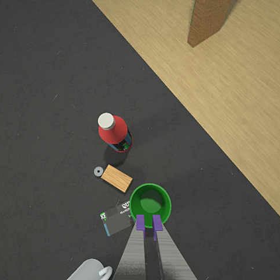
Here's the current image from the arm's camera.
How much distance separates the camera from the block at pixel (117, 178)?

Approximately 15.8 inches

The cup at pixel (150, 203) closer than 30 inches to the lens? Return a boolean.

True

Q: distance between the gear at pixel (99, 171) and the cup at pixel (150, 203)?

Approximately 6.1 inches

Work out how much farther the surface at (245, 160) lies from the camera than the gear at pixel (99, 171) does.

Approximately 26.5 inches

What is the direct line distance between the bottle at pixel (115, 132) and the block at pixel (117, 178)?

Approximately 5.3 inches

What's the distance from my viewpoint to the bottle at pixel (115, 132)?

Approximately 12.8 inches

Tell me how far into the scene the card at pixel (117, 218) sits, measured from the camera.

Approximately 15.7 inches

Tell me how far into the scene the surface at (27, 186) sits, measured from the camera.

Approximately 17.4 inches

